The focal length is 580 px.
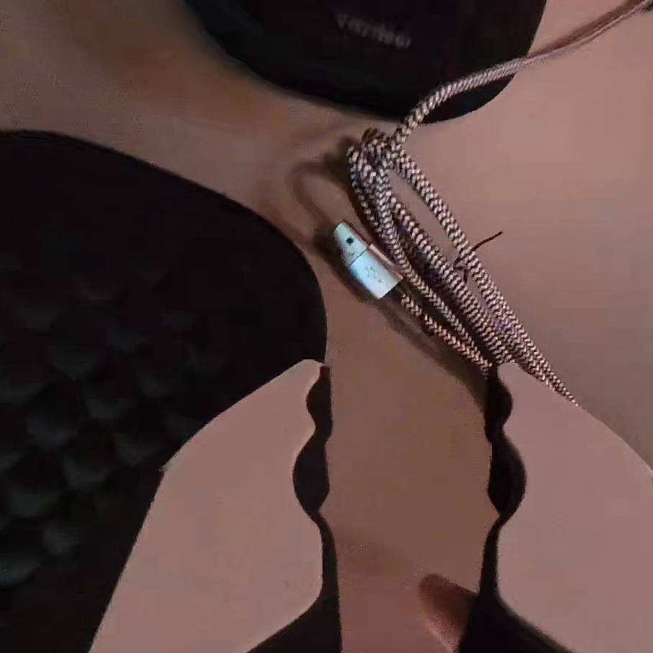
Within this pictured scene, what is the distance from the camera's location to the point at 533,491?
0.274 ft

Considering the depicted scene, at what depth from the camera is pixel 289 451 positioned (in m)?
0.10

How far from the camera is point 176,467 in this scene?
9.6 centimetres

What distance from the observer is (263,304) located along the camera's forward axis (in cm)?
19.4

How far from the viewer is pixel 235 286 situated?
0.19 meters

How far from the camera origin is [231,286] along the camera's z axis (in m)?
0.19

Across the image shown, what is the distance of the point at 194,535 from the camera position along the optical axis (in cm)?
8.2

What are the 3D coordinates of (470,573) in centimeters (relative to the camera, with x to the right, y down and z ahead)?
(6.8, 11.7, 25.1)

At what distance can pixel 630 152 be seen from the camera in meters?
0.24

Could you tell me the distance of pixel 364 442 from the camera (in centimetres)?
22.8

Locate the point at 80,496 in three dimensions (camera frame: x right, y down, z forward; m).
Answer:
(-0.073, 0.054, 0.183)
